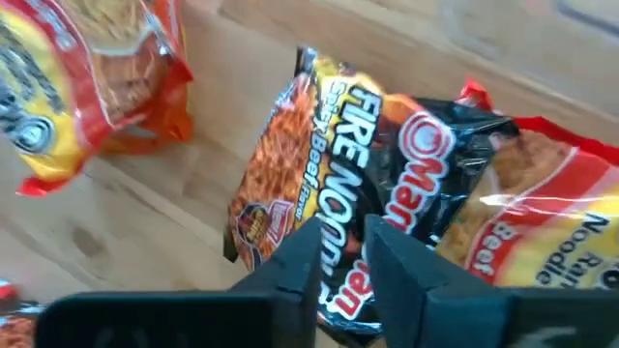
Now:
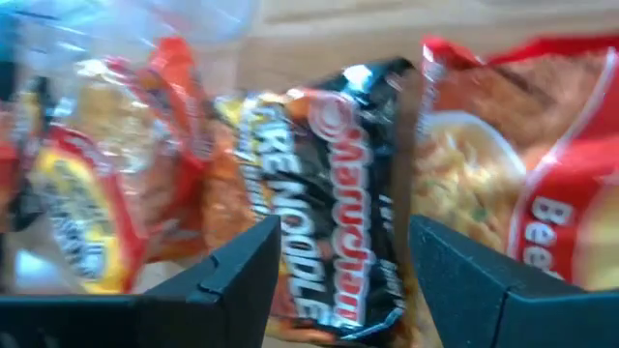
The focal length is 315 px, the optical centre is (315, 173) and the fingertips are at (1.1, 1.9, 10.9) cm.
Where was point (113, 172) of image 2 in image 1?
[79, 49]
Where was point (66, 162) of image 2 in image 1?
[5, 16]
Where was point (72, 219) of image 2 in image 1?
[6, 83]
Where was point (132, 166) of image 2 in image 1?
[108, 50]
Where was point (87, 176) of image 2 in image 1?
[37, 41]
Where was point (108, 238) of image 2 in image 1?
[58, 115]
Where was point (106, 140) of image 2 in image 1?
[76, 12]
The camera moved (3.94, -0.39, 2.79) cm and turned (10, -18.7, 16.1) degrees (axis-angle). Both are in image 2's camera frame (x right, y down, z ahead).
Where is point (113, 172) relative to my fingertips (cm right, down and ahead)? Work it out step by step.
Same point in image 1: (79, 49)
Lens distortion: small
With the camera's turn undone = (79, 49) rotated by (-10, 18.7, -16.1) degrees = (203, 167)
Disparity in x = 203 - 113 = 90 px
Pixels from centre = 203 - 315 = -112 px
Depth = (focal length * move right - pixels from centre * move ahead) / disparity = (315 * 3.94 - (-112) * 2.79) / 90 = (1241.1 - (-312.48)) / 90 = 1553.58 / 90 = 17.3 cm
Right of the camera ~ -11.3 cm
Down from the camera ~ -0.1 cm
Offset = (right, down, depth) - fingertips = (-11.3, -0.1, 17.3) - (1.1, 1.9, 10.9) = (-12.4, -2.0, 6.4) cm
Between the fingers? no
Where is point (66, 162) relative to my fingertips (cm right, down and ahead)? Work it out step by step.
Same point in image 1: (5, 16)
Lens distortion: small
With the camera's turn undone = (5, 16) rotated by (-10, 18.7, -16.1) degrees = (154, 160)
Disparity in x = 154 - 66 = 88 px
Pixels from centre = 154 - 315 = -161 px
Depth = (focal length * move right - pixels from centre * move ahead) / disparity = (315 * 3.94 - (-161) * 2.79) / 88 = (1241.1 - (-449.19)) / 88 = 1690.29 / 88 = 19.2 cm
Right of the camera ~ -15.4 cm
Down from the camera ~ -0.7 cm
Offset = (right, down, depth) - fingertips = (-15.4, -0.7, 19.2) - (1.1, 1.9, 10.9) = (-16.5, -2.6, 8.3) cm
Between the fingers? no
